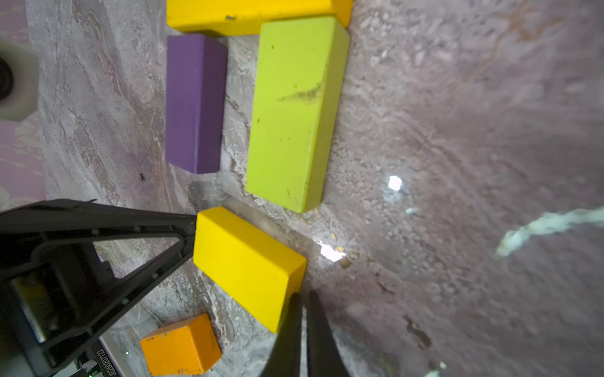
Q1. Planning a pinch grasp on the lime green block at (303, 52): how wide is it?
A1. 1.3 inches

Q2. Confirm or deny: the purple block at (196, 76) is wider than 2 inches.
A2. no

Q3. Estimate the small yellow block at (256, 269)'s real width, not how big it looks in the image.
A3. 1.3 inches

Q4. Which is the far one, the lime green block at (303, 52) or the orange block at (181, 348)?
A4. the orange block

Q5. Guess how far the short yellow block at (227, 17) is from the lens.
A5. 3.3 inches

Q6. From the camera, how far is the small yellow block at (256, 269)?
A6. 3.6 inches

